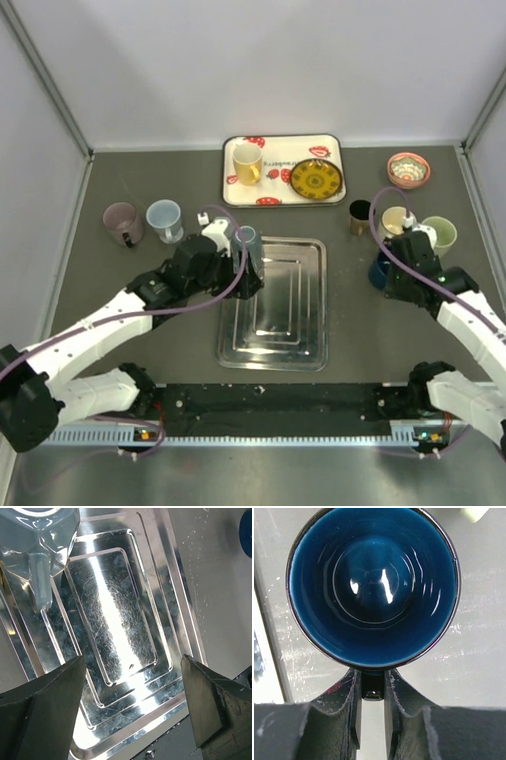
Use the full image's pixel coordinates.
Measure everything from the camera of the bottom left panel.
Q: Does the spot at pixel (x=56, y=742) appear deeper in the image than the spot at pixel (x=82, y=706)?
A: no
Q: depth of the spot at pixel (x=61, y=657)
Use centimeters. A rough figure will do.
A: 26 centimetres
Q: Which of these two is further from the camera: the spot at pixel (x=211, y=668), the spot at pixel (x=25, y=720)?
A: the spot at pixel (x=211, y=668)
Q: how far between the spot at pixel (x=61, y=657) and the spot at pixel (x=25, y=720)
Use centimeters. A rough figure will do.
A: 19 centimetres
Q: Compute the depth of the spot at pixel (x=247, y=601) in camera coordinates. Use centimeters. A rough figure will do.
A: 40 centimetres
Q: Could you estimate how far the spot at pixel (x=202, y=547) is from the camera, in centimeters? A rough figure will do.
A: 35 centimetres
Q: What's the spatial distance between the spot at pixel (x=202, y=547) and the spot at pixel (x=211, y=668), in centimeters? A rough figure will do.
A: 21 centimetres
